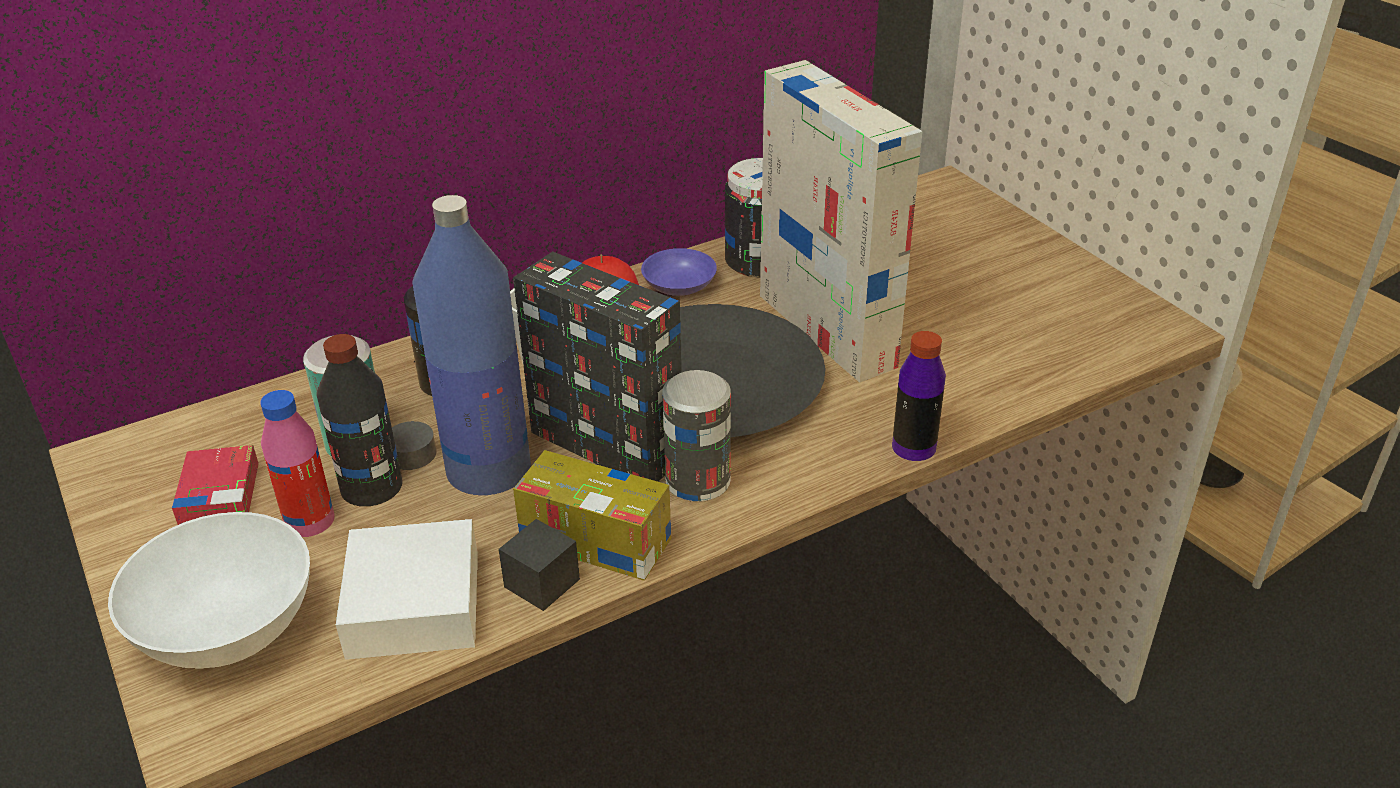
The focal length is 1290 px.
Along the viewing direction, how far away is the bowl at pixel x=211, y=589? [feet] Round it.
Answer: Approximately 4 ft
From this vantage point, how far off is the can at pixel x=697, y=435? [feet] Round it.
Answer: Approximately 4 ft
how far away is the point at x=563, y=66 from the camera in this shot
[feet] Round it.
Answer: Approximately 6 ft
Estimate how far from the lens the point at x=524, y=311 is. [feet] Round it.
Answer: Approximately 4 ft
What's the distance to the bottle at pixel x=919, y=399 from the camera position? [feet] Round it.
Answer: Approximately 4 ft
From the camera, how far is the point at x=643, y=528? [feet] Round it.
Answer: Approximately 4 ft
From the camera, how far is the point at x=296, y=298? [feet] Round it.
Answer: Approximately 5 ft
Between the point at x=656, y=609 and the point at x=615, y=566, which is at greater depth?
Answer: The point at x=656, y=609
